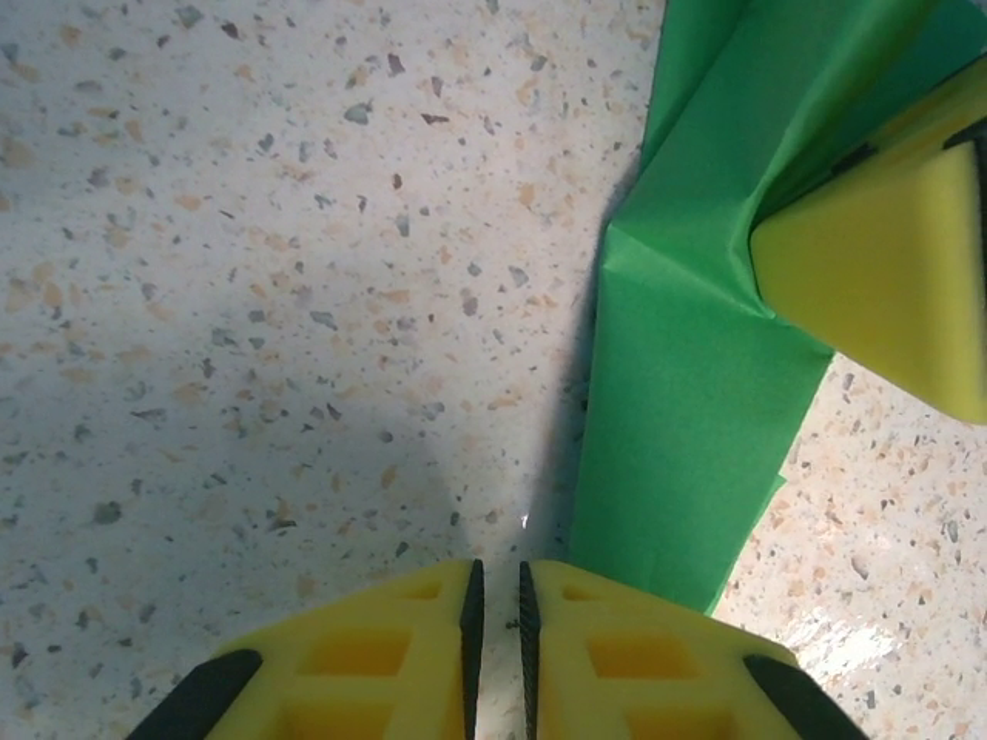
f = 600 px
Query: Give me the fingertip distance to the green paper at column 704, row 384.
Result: ~51 millimetres.
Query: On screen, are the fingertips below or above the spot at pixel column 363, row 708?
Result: Above.
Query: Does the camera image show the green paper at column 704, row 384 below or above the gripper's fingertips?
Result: Above.
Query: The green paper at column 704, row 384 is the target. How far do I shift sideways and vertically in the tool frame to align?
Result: Right by 36 millimetres and up by 21 millimetres.
